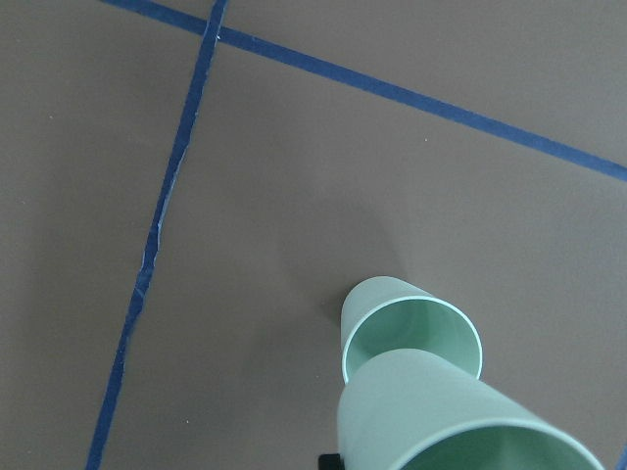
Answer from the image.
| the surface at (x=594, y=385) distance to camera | 35.0 cm |
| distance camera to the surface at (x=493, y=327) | 33.6 cm |
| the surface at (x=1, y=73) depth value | 28.4 cm |
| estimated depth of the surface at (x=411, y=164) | 31.1 cm |
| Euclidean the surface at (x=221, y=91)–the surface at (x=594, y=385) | 35.0 cm |
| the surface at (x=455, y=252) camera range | 32.4 cm |
